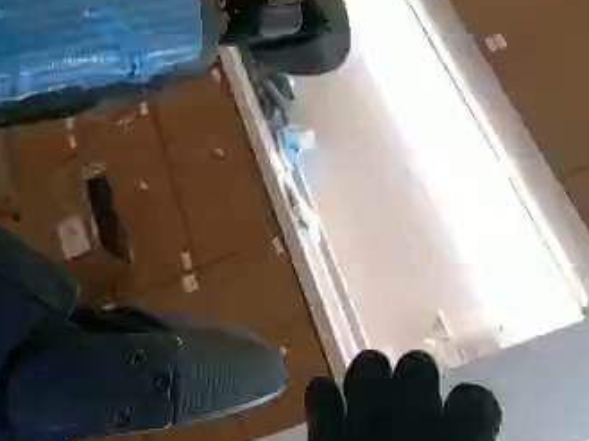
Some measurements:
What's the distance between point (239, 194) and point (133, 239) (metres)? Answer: I'd say 0.336 m.
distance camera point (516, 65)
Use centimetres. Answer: 192.9 cm, roughly.
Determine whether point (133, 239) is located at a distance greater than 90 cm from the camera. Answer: yes
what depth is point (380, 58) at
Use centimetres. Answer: Looks like 248.6 cm.
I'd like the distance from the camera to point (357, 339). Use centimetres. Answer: Looks like 195.9 cm.
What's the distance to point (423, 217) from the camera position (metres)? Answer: About 2.149 m.
